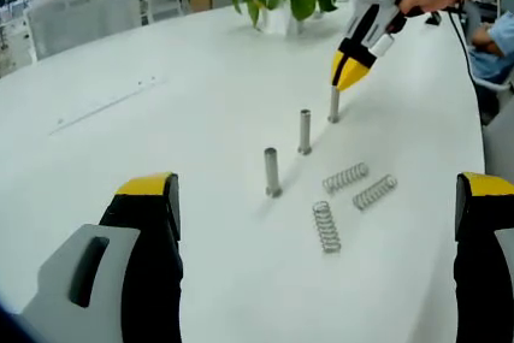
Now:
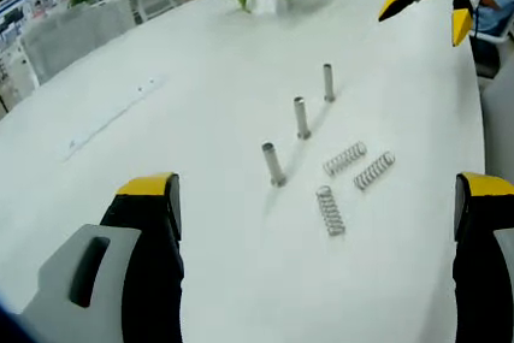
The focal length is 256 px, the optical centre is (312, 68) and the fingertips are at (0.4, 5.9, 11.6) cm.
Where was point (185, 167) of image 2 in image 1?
[179, 164]
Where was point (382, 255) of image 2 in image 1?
[378, 276]
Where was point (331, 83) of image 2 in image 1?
[337, 105]
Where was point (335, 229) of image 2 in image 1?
[331, 245]
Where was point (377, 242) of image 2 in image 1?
[373, 262]
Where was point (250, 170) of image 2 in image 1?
[247, 177]
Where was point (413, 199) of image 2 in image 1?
[412, 222]
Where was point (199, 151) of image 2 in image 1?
[195, 151]
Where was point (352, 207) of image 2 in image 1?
[349, 226]
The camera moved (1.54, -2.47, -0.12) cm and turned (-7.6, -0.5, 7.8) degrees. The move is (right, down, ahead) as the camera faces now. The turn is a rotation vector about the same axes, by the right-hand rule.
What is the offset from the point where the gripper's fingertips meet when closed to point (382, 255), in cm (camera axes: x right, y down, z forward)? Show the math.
Same point in image 1: (378, 276)
Lens distortion: too large to triangulate
Depth by eye ≈ 17.3 cm
Right of the camera ≈ 6.1 cm
Down from the camera ≈ 16.4 cm
From the fingertips = (right, down, depth) - fingertips = (6.1, 16.4, 17.3) - (0.4, 5.9, 11.6) = (5.7, 10.5, 5.7) cm
Is that point where the fingertips would close? no
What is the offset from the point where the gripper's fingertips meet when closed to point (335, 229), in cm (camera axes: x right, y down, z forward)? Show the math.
Same point in image 1: (331, 245)
Lens distortion: too large to triangulate
Depth by eye ≈ 20.3 cm
Right of the camera ≈ 2.1 cm
Down from the camera ≈ 14.9 cm
From the fingertips = (right, down, depth) - fingertips = (2.1, 14.9, 20.3) - (0.4, 5.9, 11.6) = (1.7, 9.0, 8.7) cm
Is that point where the fingertips would close? no
